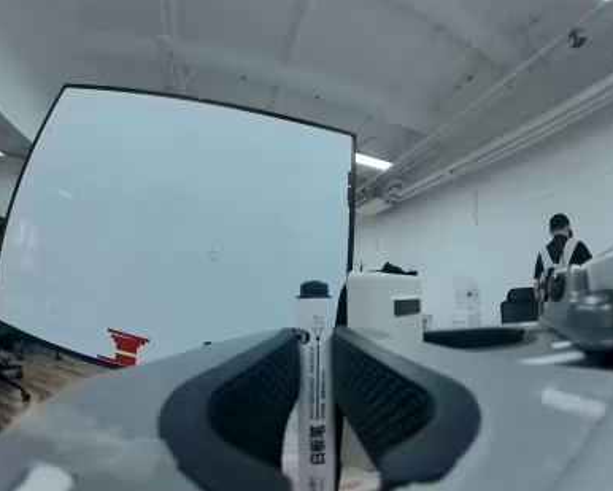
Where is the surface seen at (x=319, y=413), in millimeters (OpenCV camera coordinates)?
(7, 84, 111)

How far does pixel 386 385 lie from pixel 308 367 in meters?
0.04

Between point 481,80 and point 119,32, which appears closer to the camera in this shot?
point 119,32

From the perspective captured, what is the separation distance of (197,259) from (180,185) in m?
0.25

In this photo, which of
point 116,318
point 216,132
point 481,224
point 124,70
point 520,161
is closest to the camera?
point 116,318

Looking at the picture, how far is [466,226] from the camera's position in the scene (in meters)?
3.63

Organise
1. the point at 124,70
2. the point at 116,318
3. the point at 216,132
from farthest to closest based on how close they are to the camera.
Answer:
1. the point at 124,70
2. the point at 216,132
3. the point at 116,318

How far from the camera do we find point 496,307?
3063 mm

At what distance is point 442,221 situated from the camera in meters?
4.03

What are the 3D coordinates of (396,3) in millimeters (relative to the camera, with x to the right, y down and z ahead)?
(955, -2419, 1608)

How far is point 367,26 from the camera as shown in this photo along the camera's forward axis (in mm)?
1896

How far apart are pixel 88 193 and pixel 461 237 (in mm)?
4557

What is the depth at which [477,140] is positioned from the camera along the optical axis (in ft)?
9.59

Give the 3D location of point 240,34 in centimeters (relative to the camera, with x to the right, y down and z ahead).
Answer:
(-77.3, -239.8, 204.1)

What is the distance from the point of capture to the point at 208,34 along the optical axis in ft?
6.57

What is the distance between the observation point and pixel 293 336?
0.355 ft

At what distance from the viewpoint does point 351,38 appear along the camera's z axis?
2066 millimetres

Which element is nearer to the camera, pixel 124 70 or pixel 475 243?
pixel 124 70

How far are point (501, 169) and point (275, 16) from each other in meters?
3.88

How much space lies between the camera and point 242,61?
89.12 inches

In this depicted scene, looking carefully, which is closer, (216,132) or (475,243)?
(216,132)

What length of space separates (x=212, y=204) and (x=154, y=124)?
37.8 centimetres

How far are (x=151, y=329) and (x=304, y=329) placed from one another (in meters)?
0.75
